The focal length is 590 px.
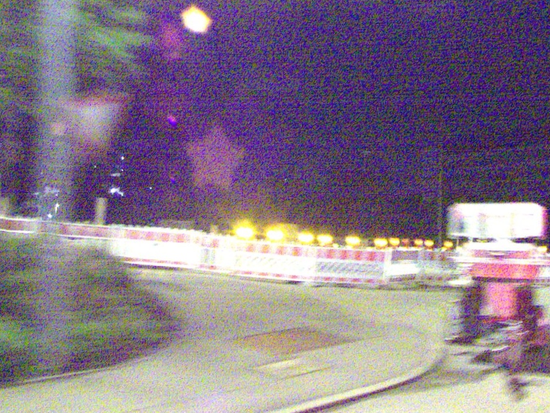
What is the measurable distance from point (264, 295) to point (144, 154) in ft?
102

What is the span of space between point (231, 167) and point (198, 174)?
526 centimetres

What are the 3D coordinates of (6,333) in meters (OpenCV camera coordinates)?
(-2.94, 1.34, 6.00)

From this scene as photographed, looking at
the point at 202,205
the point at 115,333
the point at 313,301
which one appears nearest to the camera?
the point at 115,333

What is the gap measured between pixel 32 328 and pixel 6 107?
388 centimetres

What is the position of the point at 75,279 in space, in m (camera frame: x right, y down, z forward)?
(-3.20, 1.12, 9.04)

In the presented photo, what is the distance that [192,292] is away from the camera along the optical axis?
1079 cm

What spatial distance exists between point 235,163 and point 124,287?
25.6 metres

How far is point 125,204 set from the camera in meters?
33.5

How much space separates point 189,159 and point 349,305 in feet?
79.0

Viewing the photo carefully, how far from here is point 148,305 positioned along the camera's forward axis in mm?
9155

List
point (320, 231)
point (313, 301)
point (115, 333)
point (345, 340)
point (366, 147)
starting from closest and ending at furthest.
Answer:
1. point (115, 333)
2. point (345, 340)
3. point (313, 301)
4. point (320, 231)
5. point (366, 147)

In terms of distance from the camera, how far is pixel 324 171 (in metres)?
43.3

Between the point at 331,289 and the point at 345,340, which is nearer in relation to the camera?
the point at 345,340

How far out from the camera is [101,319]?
702 centimetres

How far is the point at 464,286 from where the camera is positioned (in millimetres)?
8222

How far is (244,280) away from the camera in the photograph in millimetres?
13800

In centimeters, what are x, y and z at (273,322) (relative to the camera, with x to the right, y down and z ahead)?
(-3, 179, 948)

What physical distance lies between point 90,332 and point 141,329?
0.95 metres

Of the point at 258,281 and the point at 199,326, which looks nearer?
the point at 199,326

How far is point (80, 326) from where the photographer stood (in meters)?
7.21

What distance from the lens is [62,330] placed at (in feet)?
23.4

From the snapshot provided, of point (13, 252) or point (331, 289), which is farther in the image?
point (331, 289)
